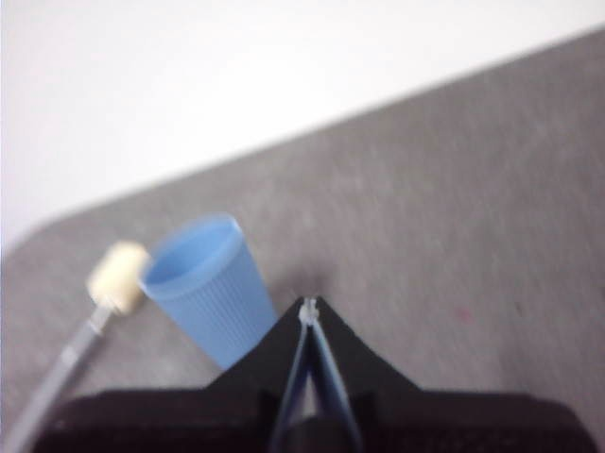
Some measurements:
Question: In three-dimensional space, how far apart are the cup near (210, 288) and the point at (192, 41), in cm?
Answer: 58.1 cm

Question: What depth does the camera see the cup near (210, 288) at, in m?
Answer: 0.291 m

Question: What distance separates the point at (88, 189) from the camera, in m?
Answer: 0.953 m

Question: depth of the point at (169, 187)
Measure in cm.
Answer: 87.2 cm

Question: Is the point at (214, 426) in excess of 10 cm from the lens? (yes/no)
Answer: no

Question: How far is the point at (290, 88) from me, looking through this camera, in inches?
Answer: 29.8 in

